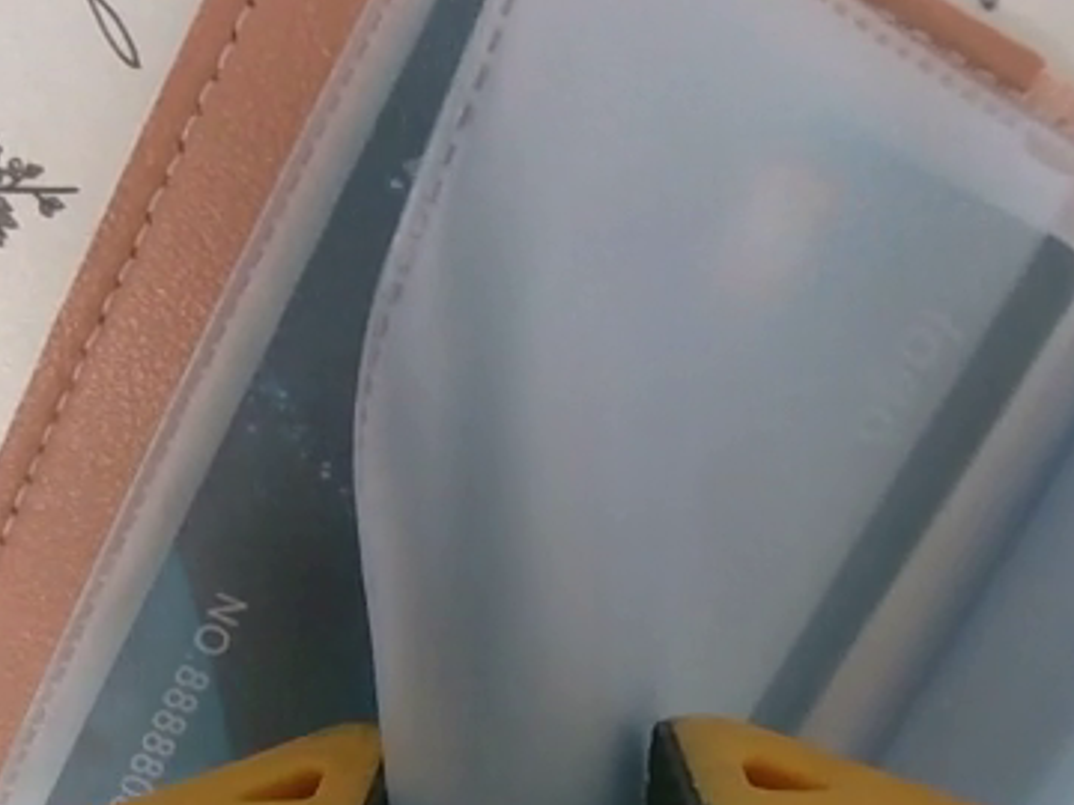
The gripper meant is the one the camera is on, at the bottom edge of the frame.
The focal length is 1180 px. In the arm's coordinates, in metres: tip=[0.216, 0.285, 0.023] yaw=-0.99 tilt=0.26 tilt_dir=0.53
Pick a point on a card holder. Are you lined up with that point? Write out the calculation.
Card holder: pixel (174, 293)
Where the gripper would land: (532, 778)
Error right in the picture ≈ -0.027 m
Error up in the picture ≈ 0.038 m
Picture right, in the arm's axes = (cos(yaw), sin(yaw)) = (cos(-0.99), sin(-0.99)) = (0.549, -0.836)
Picture up, in the arm's axes = (-sin(yaw), cos(yaw)) = (0.836, 0.549)
Move = error right × picture right + error up × picture up = -0.027 × (0.549, -0.836) + 0.038 × (0.836, 0.549) = (0.017, 0.043) m
Target = tip + move = (0.216, 0.285) + (0.017, 0.043) = (0.233, 0.328) m
Length of the move = √(0.017² + 0.043²) = 0.046 m
Lined up (within 0.02 m)? 0.046 ≥ 0.02, so no
